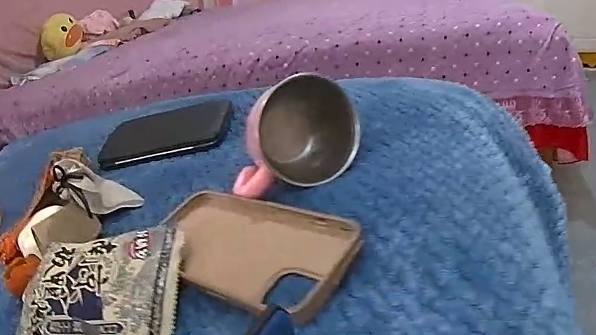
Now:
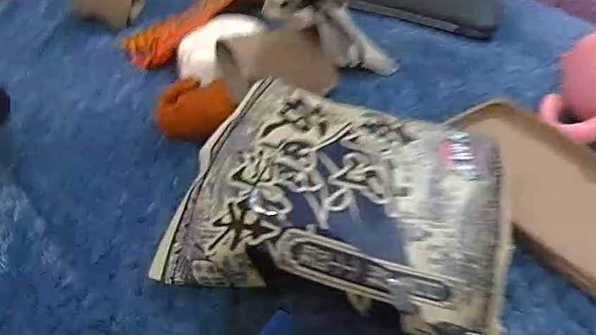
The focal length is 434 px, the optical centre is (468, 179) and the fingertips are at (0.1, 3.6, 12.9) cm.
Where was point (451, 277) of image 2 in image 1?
[123, 319]
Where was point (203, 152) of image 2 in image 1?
[24, 298]
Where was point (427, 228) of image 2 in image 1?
[114, 296]
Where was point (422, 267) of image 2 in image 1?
[110, 317]
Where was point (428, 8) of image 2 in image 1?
[170, 140]
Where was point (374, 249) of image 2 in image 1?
[87, 316]
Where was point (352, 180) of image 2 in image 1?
[82, 283]
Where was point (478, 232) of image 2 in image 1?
[142, 289]
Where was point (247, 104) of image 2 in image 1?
[41, 262]
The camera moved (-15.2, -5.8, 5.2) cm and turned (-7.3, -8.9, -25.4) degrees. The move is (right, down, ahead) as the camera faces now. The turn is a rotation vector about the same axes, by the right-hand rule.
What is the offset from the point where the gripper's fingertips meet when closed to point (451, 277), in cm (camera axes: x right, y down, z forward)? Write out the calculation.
In image 1: (123, 319)
Lens distortion: too large to triangulate
Depth by eye ≈ 13.8 cm
Right of the camera = (x - centre x) · depth / focal length = (451 - 468) · 13.8 / 434 = -0.5 cm
Down from the camera = (y - centre y) · depth / focal length = (277 - 179) · 13.8 / 434 = 3.1 cm
Offset = (right, down, depth) - fingertips = (-0.5, 3.1, 13.8) - (0.1, 3.6, 12.9) = (-0.6, -0.5, 0.9) cm
Is that point where the fingertips would close? maybe
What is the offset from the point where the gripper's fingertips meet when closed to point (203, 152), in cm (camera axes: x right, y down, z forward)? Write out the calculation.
In image 1: (24, 298)
Lens distortion: too large to triangulate
Depth by eye ≈ 14.1 cm
Right of the camera ≈ -9.9 cm
Down from the camera ≈ -1.0 cm
Offset = (right, down, depth) - fingertips = (-9.9, -1.0, 14.1) - (0.1, 3.6, 12.9) = (-10.0, -4.6, 1.2) cm
Is that point where the fingertips would close? no
